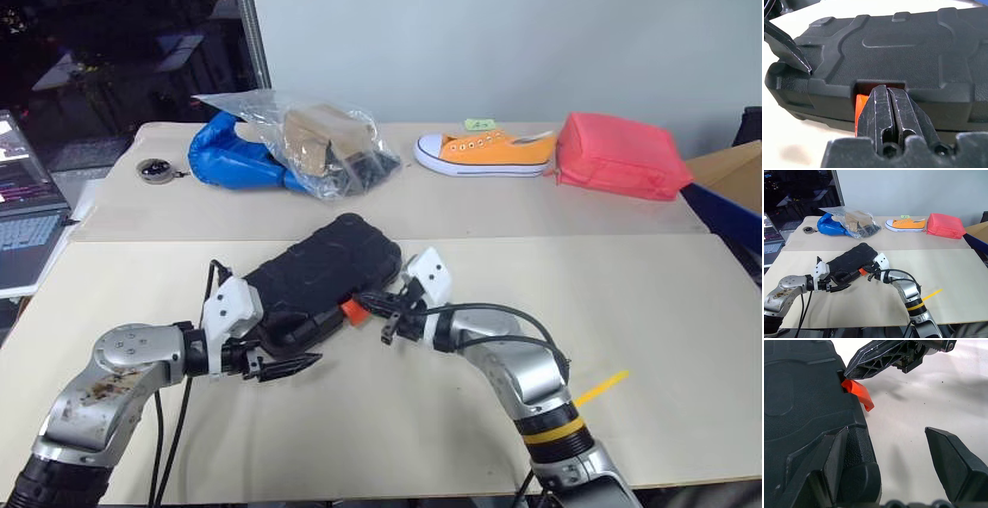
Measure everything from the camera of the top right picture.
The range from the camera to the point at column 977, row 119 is 10 cm.
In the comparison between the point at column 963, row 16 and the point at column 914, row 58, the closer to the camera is the point at column 914, row 58.
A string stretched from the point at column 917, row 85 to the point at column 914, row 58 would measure 3 cm.
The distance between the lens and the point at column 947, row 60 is 12 cm.
